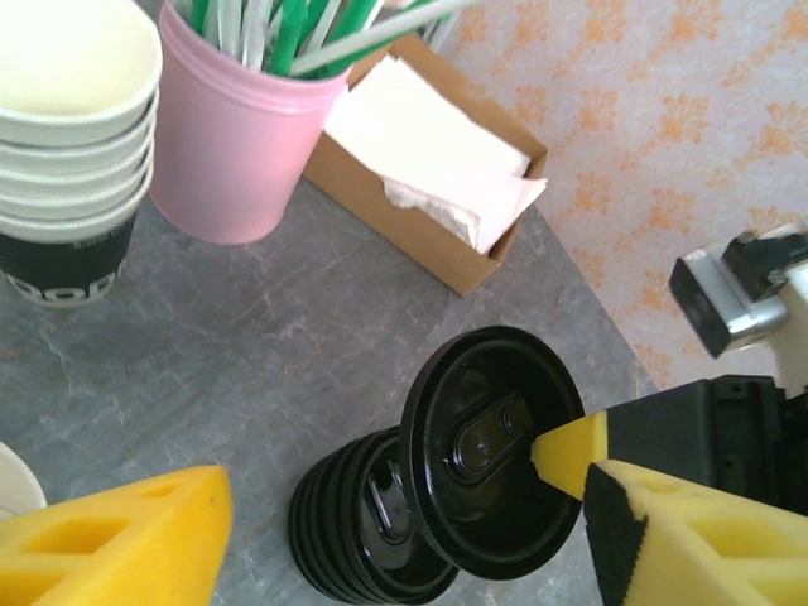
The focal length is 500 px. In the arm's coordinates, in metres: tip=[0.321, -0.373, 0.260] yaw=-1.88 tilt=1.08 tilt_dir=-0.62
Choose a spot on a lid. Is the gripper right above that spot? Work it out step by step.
Lid: at (486, 493)
Spot straight below the gripper: (194, 566)
Error right in the image ≈ 0.081 m
Error up in the image ≈ 0.020 m
Image right, in the arm's axes = (cos(yaw), sin(yaw)) = (cos(-1.88), sin(-1.88)) = (-0.304, -0.953)
Image up, in the arm's axes = (-sin(yaw), cos(yaw)) = (0.953, -0.304)
Move = error right × image right + error up × image up = 0.081 × (-0.304, -0.953) + 0.020 × (0.953, -0.304) = (-0.006, -0.083) m
Goal = tip + move = (0.321, -0.373) + (-0.006, -0.083) = (0.315, -0.456) m
Distance to move = √((-0.006)² + (-0.083)²) = 0.083 m
Lined up (within 0.02 m)? 0.083 ≥ 0.02, so no
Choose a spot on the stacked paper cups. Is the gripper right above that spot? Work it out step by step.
Stacked paper cups: at (63, 139)
Spot straight below the gripper: (194, 566)
Error right in the image ≈ -0.097 m
Error up in the image ≈ 0.126 m
Image right, in the arm's axes = (cos(yaw), sin(yaw)) = (cos(-1.88), sin(-1.88)) = (-0.304, -0.953)
Image up, in the arm's axes = (-sin(yaw), cos(yaw)) = (0.953, -0.304)
Move = error right × image right + error up × image up = -0.097 × (-0.304, -0.953) + 0.126 × (0.953, -0.304) = (0.150, 0.054) m
Goal = tip + move = (0.321, -0.373) + (0.150, 0.054) = (0.471, -0.319) m
Distance to move = √(0.150² + 0.054²) = 0.159 m
Lined up (within 0.02 m)? 0.159 ≥ 0.02, so no
